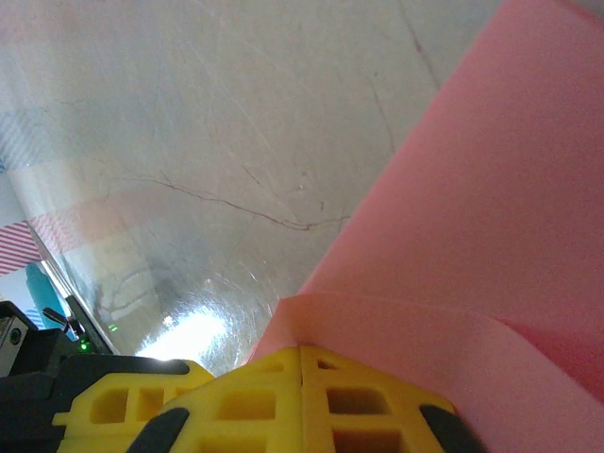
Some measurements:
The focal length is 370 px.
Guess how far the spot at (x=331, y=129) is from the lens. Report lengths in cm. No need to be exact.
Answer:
6 cm.
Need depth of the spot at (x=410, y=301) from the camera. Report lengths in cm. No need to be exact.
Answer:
6 cm.
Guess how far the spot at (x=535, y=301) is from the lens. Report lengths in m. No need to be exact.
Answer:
0.05 m.
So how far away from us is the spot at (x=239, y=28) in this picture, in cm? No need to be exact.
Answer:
7 cm.
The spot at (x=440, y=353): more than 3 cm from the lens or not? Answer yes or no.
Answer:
Yes.
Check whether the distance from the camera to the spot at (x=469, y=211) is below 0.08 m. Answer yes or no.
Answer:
Yes.
